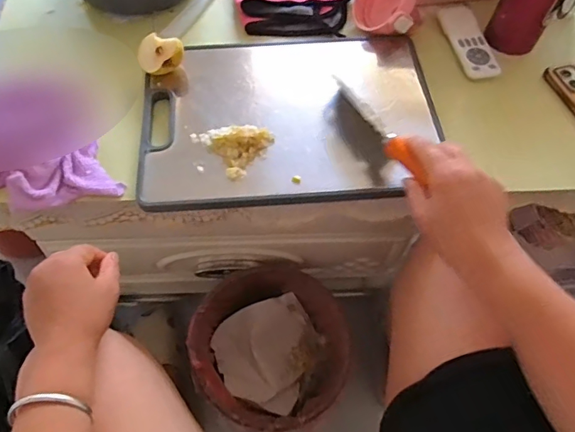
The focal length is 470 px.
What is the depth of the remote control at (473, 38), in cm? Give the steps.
Edge pixels: (449, 6), (486, 79)
Real size across the line of sight ≈ 11.0 cm
Size in pixels = √((486 - 449)² + (79 - 6)²) = 82 px
Depth = focal length · real size / size in pixels = 470 · 11.0 / 82 = 63.0 cm
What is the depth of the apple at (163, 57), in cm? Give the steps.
Edge pixels: (137, 54), (183, 54)
Real size across the line of sight ≈ 5.9 cm
Size in pixels = 183 - 137 = 46 px
Depth = focal length · real size / size in pixels = 470 · 5.9 / 46 = 60.3 cm
